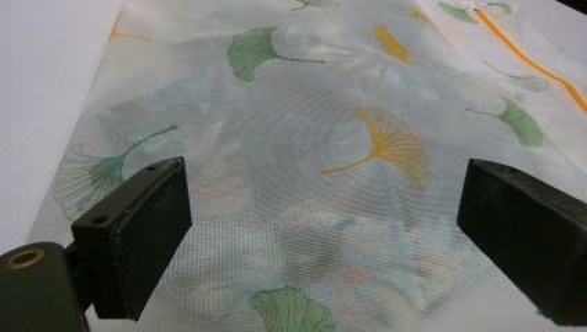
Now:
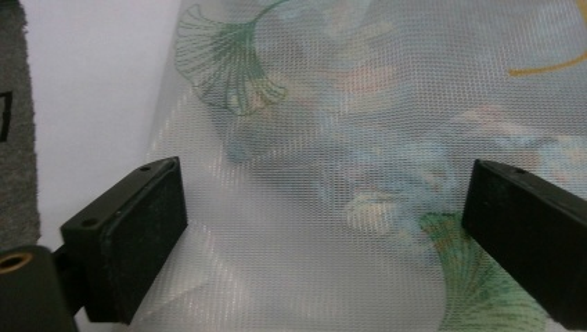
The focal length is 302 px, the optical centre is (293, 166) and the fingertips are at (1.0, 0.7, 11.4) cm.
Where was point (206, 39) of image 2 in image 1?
[83, 171]
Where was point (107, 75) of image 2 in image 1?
out of view
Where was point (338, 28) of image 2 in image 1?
[198, 151]
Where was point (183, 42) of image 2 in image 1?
[63, 174]
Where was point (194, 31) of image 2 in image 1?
[74, 164]
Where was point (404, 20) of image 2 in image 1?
[247, 141]
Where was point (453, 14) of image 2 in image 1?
[279, 135]
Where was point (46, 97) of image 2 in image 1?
out of view
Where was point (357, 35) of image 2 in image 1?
[214, 155]
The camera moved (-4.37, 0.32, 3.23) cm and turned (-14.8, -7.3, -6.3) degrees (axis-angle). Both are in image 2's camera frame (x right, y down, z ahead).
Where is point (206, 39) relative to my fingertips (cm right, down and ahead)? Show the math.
Match in image 1: (83, 171)
Lens distortion: small
With the camera's turn undone = (83, 171) rotated by (14.8, 7.3, 6.3) degrees = (134, 74)
Disparity in x = 134 − 206 = -72 px
Pixels from centre = 134 − 293 = -159 px
Depth = (focal length × move right − pixels from centre × move ahead) / disparity = (302 × (-4.37) − (-159) × 3.23) / (-72) = (-1319.74 − (-513.57)) / (-72) = -806.17 / (-72) = 11.2 cm
Right of the camera = (x − centre x) × depth / focal length = (206 − 293) × 11.2 / 302 = -3.2 cm
Down from the camera = (y − centre y) × depth / focal length = (39 − 166) × 11.2 / 302 = -4.7 cm
From the fingertips = (right, down, depth) − fingertips = (-3.2, -4.7, 11.2) − (1.0, 0.7, 11.4) = (-4.2, -5.4, -0.2) cm
Between the fingers? no
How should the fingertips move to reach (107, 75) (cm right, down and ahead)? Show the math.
Match in image 1: out of view, so can't triangulate
Depth ≈ 12.4 cm
Right of the camera ≈ -7.8 cm
Down from the camera ≈ -3.8 cm
From the fingertips = (right, down, depth) − fingertips = (-7.8, -3.8, 12.4) − (1.0, 0.7, 11.4) = (-8.8, -4.5, 1.0) cm
Between the fingers? no
